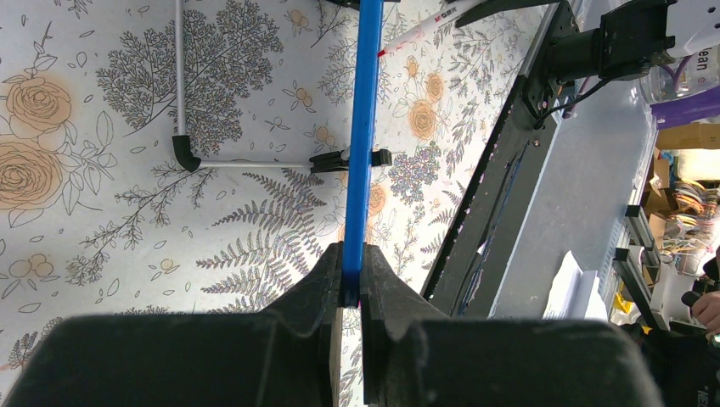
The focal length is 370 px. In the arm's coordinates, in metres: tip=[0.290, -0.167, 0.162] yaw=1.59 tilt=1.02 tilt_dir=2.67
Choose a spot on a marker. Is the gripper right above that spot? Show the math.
Marker: pixel (426, 25)
Going straight down, the gripper lands at: (232, 228)
Error right in the picture ≈ 0.097 m
Error up in the picture ≈ 0.140 m
Picture right, in the arm's axes = (cos(yaw), sin(yaw)) = (cos(1.59), sin(1.59)) = (-0.019, 1.000)
Picture up, in the arm's axes = (-sin(yaw), cos(yaw)) = (-1.000, -0.019)
Move = error right × picture right + error up × picture up = 0.097 × (-0.019, 1.000) + 0.140 × (-1.000, -0.019) = (-0.142, 0.094) m
Goal = tip + move = (0.290, -0.167) + (-0.142, 0.094) = (0.148, -0.073) m
Distance to move = √((-0.142)² + 0.094²) = 0.170 m
Lined up (within 0.02 m)? 0.170 ≥ 0.02, so no
